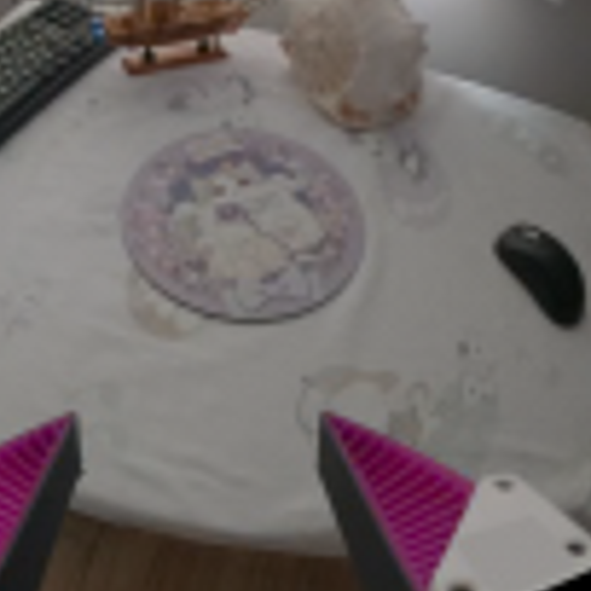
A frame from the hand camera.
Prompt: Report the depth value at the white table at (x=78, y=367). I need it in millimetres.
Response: 349 millimetres.

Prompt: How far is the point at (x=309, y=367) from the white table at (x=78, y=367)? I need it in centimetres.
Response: 17.5 centimetres.

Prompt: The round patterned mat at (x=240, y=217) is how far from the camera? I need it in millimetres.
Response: 451 millimetres.

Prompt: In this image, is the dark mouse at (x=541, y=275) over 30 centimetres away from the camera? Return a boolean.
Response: True

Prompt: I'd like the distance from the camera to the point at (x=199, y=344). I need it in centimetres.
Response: 38.2 centimetres.

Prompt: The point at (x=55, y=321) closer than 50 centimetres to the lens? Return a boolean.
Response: True

